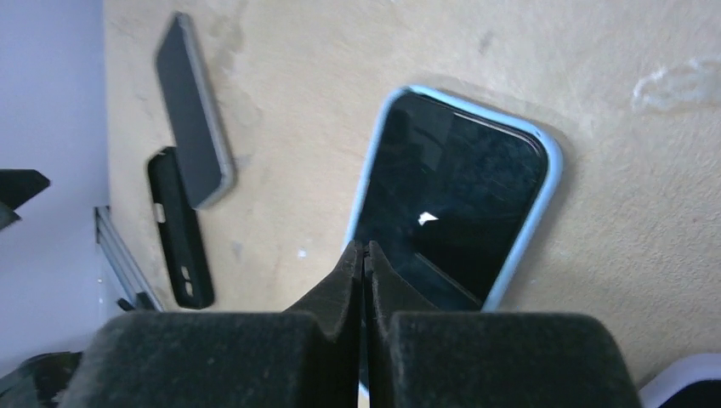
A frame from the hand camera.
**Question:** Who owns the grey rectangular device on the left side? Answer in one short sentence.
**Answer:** I can't tell who owns it from the photo.

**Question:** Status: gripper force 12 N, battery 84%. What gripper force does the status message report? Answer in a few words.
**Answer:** 12 N

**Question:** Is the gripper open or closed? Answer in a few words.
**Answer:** The gripper is closed.

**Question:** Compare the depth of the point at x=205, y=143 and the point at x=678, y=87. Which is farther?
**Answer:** The point at x=205, y=143, it's more distant.

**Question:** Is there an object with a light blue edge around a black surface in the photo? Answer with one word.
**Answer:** Yes

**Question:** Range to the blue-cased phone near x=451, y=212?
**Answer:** It's 0.142m away.

